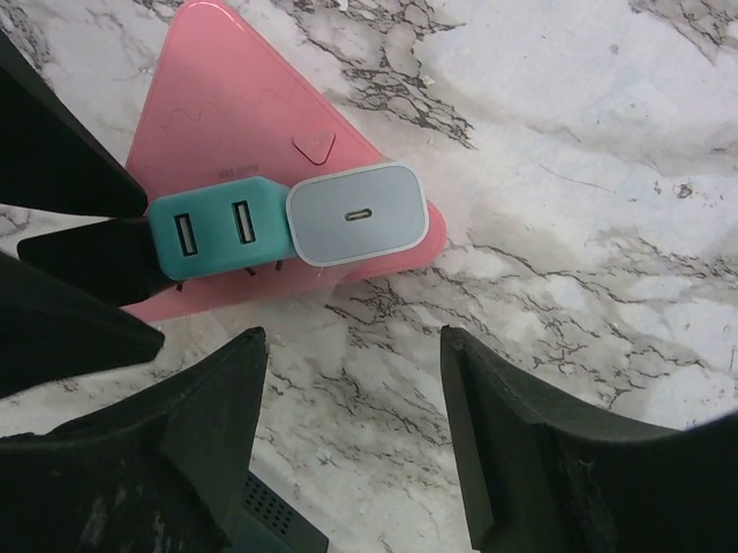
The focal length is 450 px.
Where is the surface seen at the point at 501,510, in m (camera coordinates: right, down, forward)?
(0.024, 0.043, 0.083)

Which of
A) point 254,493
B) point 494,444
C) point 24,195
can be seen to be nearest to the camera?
point 494,444

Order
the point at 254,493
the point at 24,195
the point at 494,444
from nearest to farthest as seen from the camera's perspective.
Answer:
the point at 494,444, the point at 24,195, the point at 254,493

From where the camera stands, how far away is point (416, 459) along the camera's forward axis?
216 millimetres

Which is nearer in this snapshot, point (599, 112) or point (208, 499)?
point (208, 499)

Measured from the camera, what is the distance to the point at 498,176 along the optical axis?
0.213 meters

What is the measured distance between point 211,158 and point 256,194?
4.9 centimetres

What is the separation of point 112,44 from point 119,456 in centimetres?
22.3

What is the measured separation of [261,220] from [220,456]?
66 millimetres

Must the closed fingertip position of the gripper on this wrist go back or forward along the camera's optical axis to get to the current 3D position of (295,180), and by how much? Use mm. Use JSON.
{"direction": "forward", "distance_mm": 23}

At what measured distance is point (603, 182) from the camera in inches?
8.34

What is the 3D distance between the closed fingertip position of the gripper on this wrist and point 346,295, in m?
0.067

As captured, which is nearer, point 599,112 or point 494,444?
point 494,444

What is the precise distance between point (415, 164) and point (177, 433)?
16.5cm

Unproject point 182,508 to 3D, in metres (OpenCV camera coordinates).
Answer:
(-0.035, 0.042, 0.083)

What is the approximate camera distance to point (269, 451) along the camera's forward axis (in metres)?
0.217

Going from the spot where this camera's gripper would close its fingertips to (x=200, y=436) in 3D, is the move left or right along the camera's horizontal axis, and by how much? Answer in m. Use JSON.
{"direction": "left", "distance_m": 0.029}

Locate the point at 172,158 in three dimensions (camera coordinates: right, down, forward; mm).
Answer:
(-76, -46, 171)

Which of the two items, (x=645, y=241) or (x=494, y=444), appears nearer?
(x=494, y=444)

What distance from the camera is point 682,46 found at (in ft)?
0.690

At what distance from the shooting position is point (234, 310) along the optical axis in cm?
21.6

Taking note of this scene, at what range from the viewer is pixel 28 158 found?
12.5cm

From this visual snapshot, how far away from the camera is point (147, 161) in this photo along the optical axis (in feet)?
0.563

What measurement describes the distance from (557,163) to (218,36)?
6.14 inches

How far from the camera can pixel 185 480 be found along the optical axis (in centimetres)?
8.4

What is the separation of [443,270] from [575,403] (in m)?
0.133

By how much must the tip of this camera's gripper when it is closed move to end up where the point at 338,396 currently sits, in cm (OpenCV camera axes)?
(-1.0, 3.7, 6.7)
